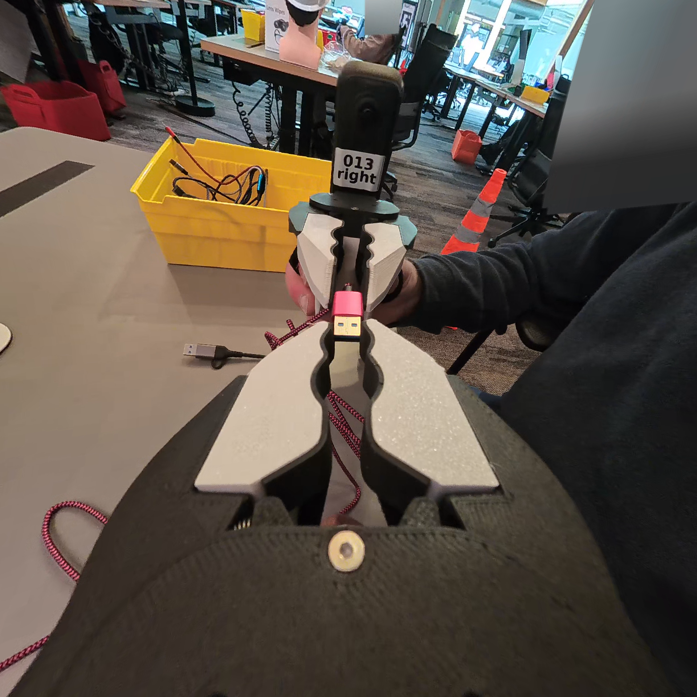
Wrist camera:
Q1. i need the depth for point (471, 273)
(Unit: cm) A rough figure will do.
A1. 35

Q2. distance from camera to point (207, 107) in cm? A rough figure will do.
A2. 298

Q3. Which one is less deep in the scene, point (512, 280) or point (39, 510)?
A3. point (39, 510)

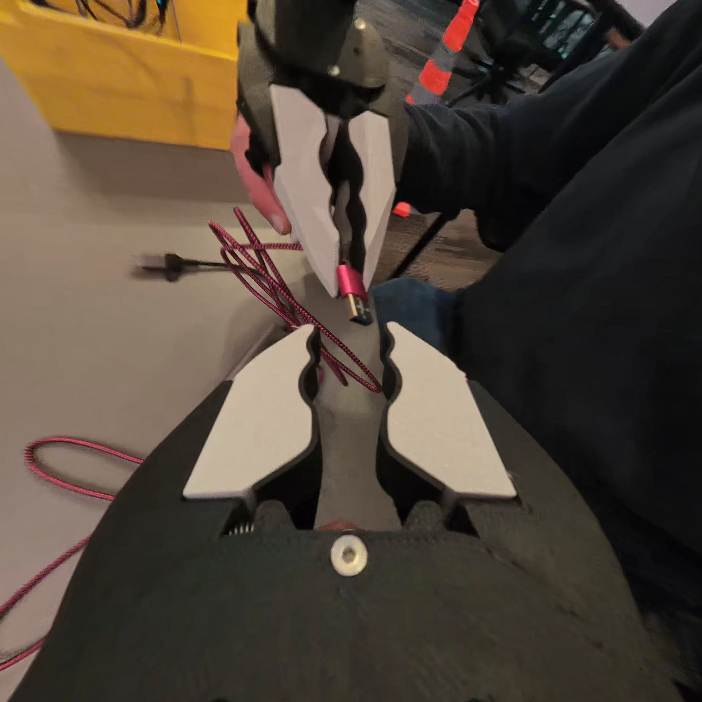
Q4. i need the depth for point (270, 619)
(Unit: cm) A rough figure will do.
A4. 4

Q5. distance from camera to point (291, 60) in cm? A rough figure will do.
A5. 14

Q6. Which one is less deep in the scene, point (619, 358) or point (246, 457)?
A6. point (246, 457)

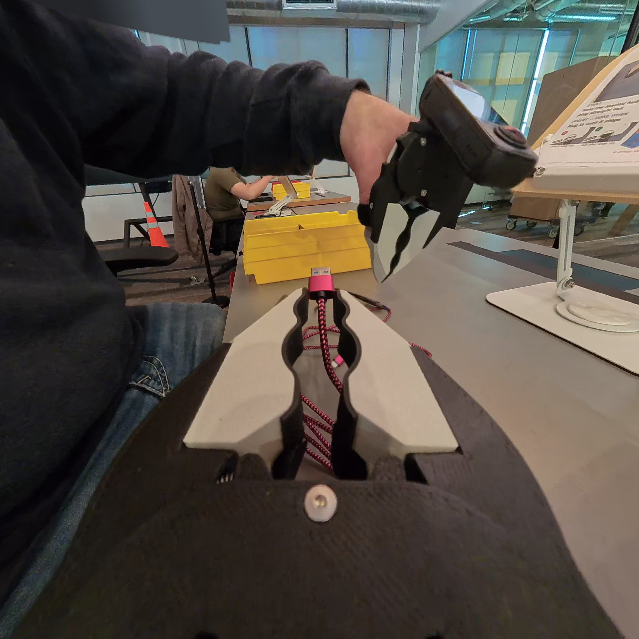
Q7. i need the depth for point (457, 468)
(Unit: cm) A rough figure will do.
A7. 6

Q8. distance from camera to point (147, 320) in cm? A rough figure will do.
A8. 39

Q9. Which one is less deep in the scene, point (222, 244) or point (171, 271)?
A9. point (222, 244)

